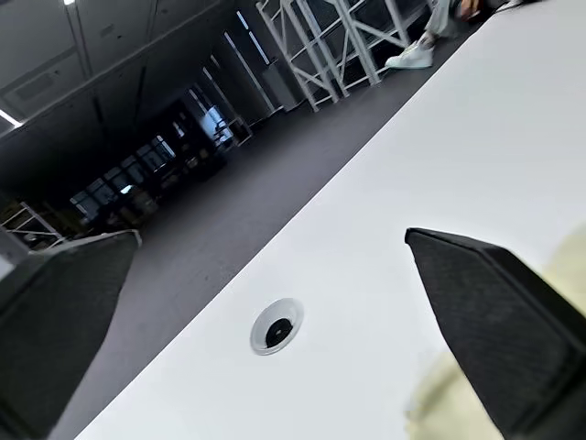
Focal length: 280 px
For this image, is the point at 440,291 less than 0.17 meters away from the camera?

Yes.

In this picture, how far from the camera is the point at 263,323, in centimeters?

Around 32.2 centimeters.

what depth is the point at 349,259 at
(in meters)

Around 0.322 meters.

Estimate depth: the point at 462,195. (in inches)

Around 11.5 inches.

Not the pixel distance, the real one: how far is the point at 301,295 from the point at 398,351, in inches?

Around 5.4 inches.

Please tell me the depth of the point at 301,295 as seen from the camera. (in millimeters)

Around 319 millimeters.

